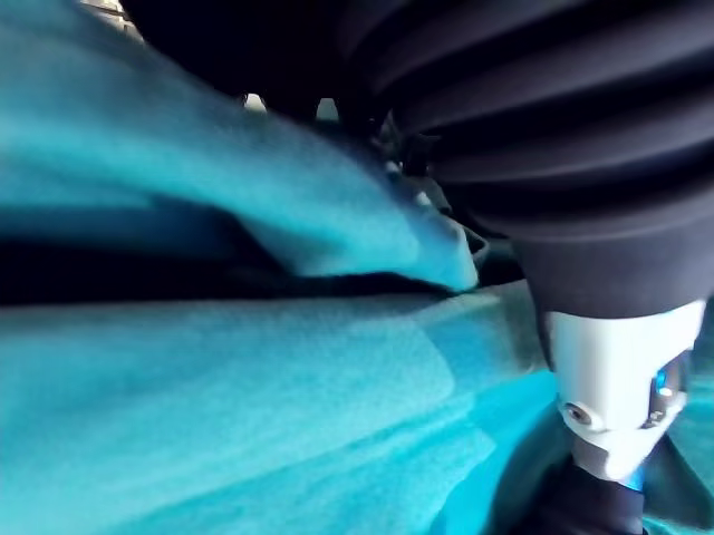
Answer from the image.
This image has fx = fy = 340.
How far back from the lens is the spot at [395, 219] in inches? 2.8 inches
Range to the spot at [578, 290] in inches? 2.5 inches
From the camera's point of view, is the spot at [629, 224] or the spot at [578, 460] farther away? the spot at [578, 460]
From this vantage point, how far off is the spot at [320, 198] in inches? 2.5 inches
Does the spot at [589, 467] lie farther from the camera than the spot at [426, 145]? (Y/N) Y
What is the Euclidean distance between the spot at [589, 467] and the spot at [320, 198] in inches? 3.9 inches
